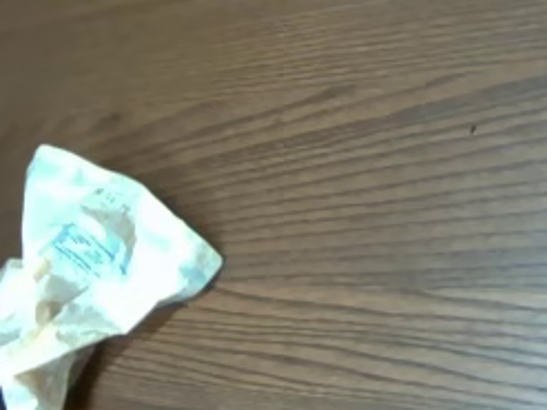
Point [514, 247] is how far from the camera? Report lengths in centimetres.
35.0 centimetres

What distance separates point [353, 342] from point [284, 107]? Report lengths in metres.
0.153 metres

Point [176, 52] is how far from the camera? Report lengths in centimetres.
51.7 centimetres

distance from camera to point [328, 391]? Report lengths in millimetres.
388 millimetres

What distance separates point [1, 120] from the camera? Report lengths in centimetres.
60.8 centimetres

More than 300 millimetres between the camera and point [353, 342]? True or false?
True

